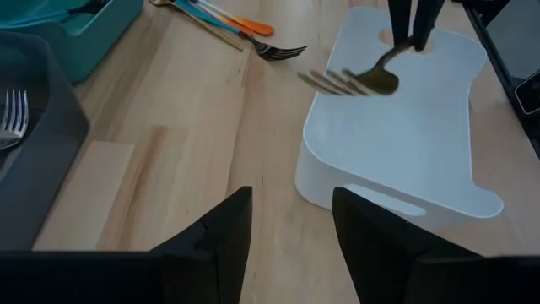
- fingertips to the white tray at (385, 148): 0.215 m
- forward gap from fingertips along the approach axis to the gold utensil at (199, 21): 0.300 m
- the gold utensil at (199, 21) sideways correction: 0.106 m to the left
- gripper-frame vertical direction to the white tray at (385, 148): down
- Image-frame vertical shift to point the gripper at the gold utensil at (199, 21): up
